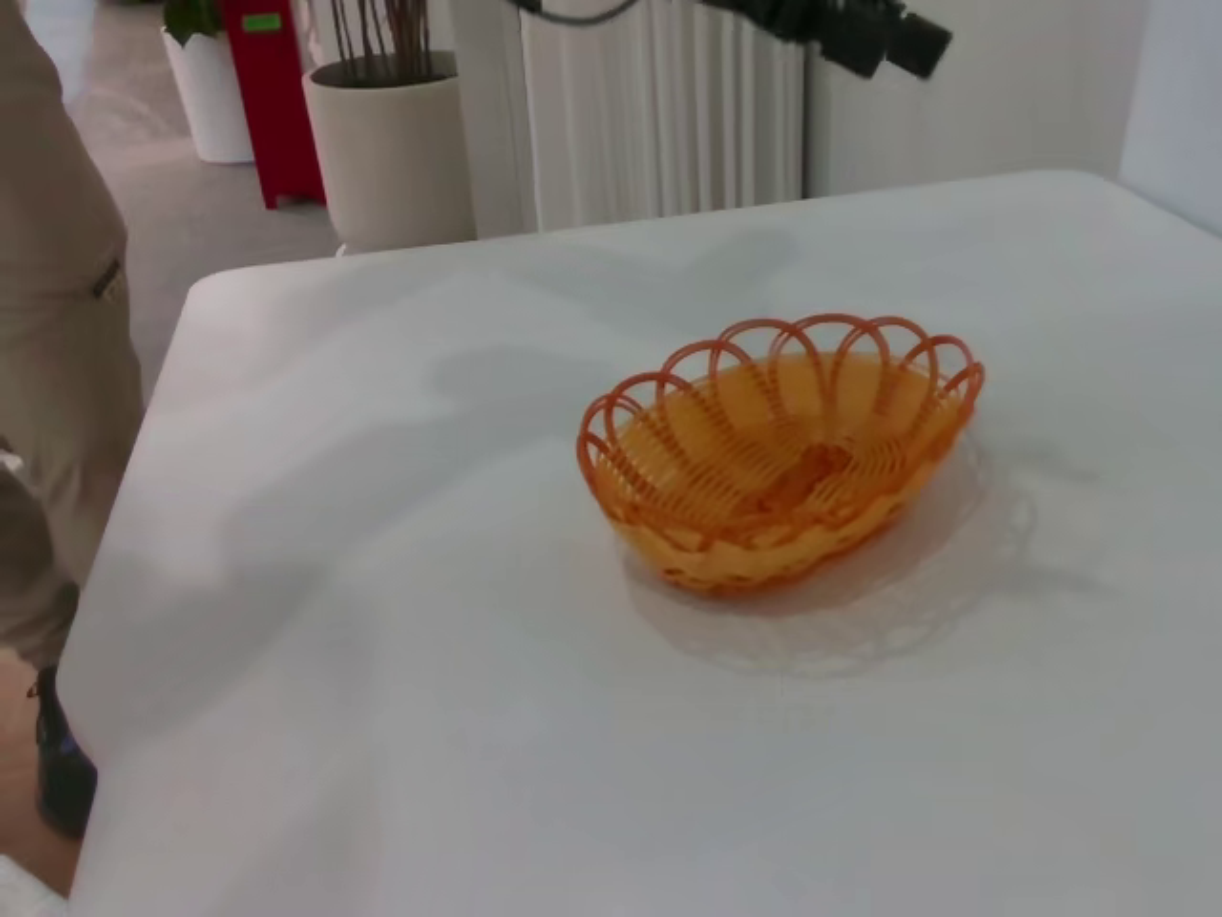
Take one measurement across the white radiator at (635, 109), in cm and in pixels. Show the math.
Actual size ~ 44.4 cm
Opposite edges: (531, 122), (802, 90)
Size in pixels = sqrt((802 - 531)**2 + (122 - 90)**2) = 273 px
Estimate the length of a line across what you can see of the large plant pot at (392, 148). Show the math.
Actual size ~ 27.8 cm
Opposite edges: (319, 162), (465, 143)
Size in pixels = sqrt((465 - 319)**2 + (162 - 143)**2) = 147 px
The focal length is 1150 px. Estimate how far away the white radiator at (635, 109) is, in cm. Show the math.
Distance from the camera = focal length * actual size / size in pixels = 1150 * 44.4 / 273 = 187.0 cm
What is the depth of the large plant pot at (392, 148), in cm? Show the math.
Distance from the camera = focal length * actual size / size in pixels = 1150 * 27.8 / 147 = 217.5 cm
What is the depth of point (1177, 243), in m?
0.67
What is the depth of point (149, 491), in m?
0.49
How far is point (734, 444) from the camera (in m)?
0.48
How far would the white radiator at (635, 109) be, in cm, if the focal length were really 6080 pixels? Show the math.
Distance from the camera = focal length * actual size / size in pixels = 6080 * 44.4 / 273 = 988.8 cm
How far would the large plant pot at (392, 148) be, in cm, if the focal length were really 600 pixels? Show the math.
Distance from the camera = focal length * actual size / size in pixels = 600 * 27.8 / 147 = 113.5 cm
